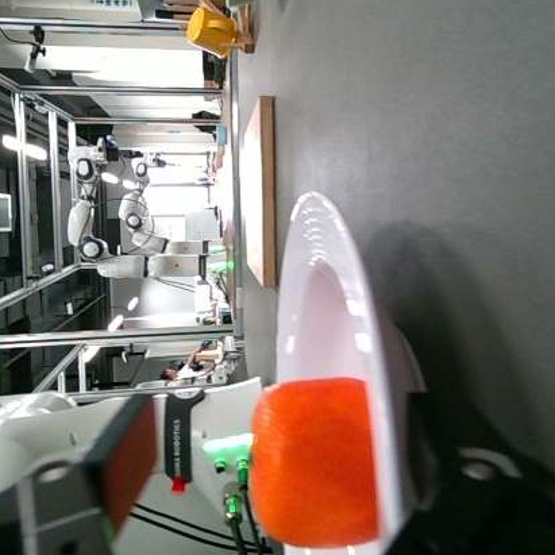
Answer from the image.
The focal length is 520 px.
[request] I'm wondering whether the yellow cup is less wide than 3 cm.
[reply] No.
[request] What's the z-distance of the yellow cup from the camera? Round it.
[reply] Roughly 93 cm.
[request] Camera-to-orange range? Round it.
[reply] Roughly 20 cm.
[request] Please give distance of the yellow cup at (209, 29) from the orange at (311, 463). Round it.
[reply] Roughly 88 cm.
